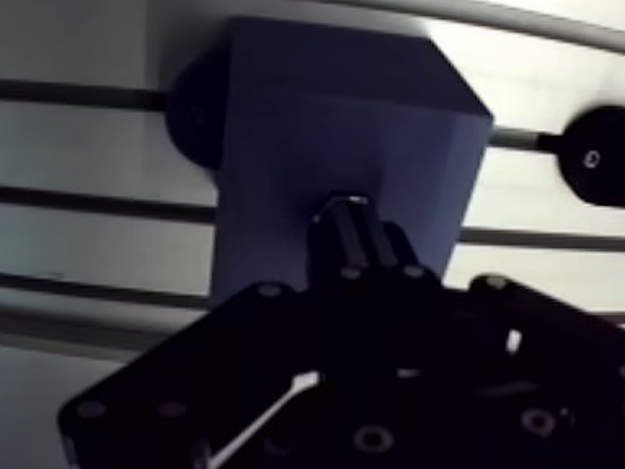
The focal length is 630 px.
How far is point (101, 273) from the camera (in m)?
0.28
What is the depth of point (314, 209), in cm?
17.8
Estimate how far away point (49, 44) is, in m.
0.23
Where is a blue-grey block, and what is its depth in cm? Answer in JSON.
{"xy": [358, 115], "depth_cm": 16.5}
